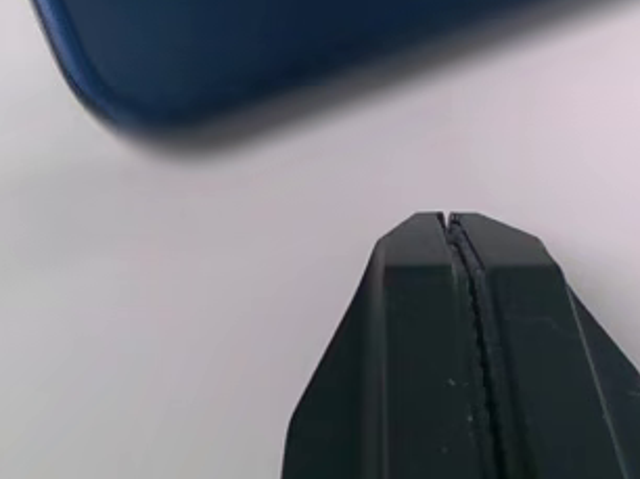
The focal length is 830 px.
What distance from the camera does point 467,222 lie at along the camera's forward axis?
87 millimetres

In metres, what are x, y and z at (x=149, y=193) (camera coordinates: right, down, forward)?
(-0.021, -0.006, 0.106)

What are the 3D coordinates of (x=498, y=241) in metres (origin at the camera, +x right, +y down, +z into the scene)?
(0.018, 0.000, 0.082)

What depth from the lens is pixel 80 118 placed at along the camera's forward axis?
105 millimetres

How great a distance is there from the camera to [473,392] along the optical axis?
64 mm

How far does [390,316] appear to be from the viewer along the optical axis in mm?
70

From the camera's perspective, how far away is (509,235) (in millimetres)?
84

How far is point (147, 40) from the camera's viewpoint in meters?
0.103

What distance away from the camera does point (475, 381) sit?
6.5 centimetres

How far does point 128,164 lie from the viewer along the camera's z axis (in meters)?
0.106

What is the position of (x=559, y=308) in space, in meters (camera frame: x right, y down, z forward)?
(0.021, 0.006, 0.071)

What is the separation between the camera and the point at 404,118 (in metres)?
0.109
